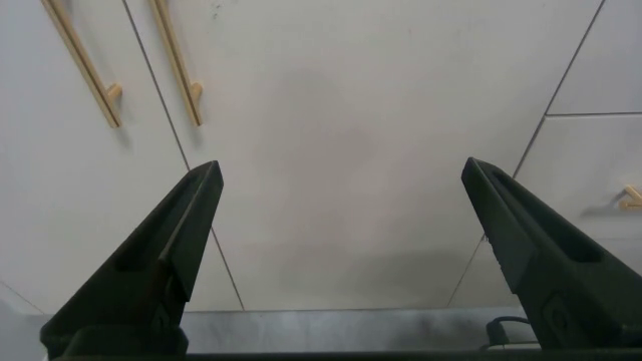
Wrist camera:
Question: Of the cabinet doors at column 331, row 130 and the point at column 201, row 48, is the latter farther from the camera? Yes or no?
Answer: no

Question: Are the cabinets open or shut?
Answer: They are shut.

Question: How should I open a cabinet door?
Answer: Grip its handle and pull gently.

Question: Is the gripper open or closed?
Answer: The gripper is open.

